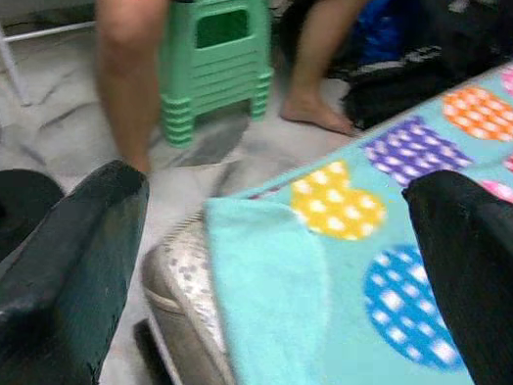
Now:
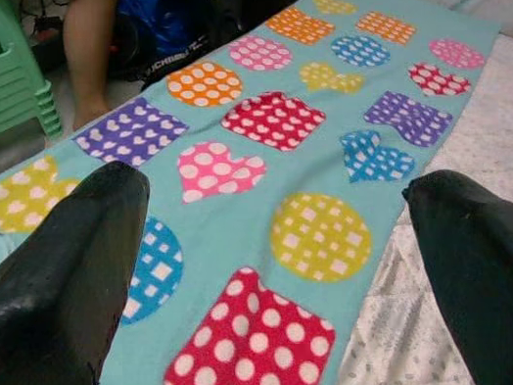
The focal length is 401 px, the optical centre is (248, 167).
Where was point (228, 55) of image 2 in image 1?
[501, 84]
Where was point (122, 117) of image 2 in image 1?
[402, 133]
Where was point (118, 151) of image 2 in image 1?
[405, 170]
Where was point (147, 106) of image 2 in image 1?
[425, 126]
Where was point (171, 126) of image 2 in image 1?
[452, 155]
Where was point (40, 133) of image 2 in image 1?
[244, 113]
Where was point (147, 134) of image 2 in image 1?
[429, 158]
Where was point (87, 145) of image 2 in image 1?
[373, 157]
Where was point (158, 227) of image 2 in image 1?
hidden
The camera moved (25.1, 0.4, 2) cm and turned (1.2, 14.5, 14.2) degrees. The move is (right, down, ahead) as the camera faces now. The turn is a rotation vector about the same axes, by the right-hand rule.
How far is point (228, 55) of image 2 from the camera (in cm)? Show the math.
In image 1: (501, 84)
Lens distortion: small
Corrected for the turn = (501, 84) rotated by (-1.2, -14.5, -14.2) degrees = (354, 60)
Shift in x = 354 - 228 = 126 px
Pixels from centre = 354 - 248 = 106 px
Depth = (focal length * move right - pixels from centre * move ahead) / shift = (401 * 25.1 - 106 * 2) / 126 = (10065.1 - 212) / 126 = 9853.1 / 126 = 78.2 cm
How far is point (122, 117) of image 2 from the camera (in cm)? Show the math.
In image 1: (402, 133)
Lens distortion: small
Corrected for the turn = (402, 133) rotated by (-1.2, -14.5, -14.2) degrees = (284, 121)
Shift in x = 284 - 122 = 162 px
Pixels from centre = 284 - 248 = 36 px
Depth = (focal length * move right - pixels from centre * move ahead) / shift = (401 * 25.1 - 36 * 2) / 162 = (10065.1 - 72) / 162 = 9993.1 / 162 = 61.7 cm
